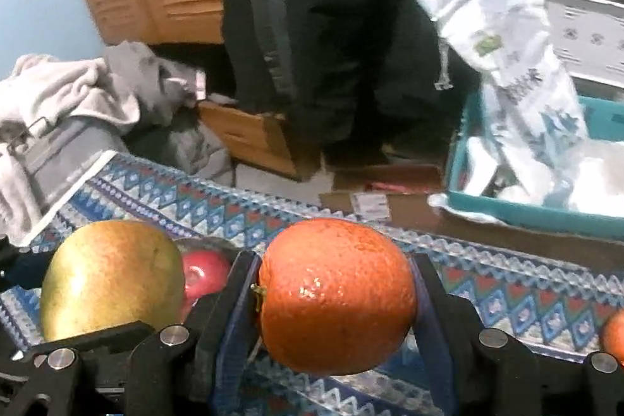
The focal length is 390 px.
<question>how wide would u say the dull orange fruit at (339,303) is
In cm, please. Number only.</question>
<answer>4.0</answer>
